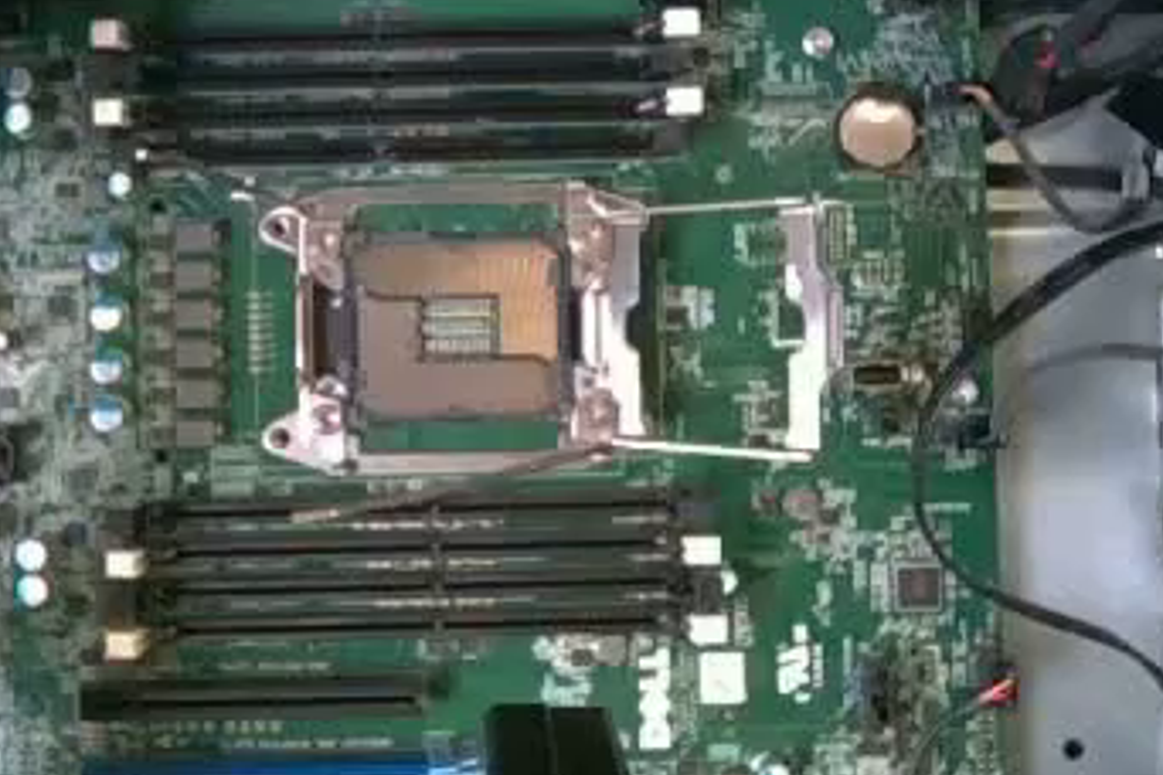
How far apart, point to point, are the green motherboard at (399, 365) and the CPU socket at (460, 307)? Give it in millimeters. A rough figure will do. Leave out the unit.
22
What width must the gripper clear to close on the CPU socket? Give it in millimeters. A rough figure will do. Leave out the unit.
86
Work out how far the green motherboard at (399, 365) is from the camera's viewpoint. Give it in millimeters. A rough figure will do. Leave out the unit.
358
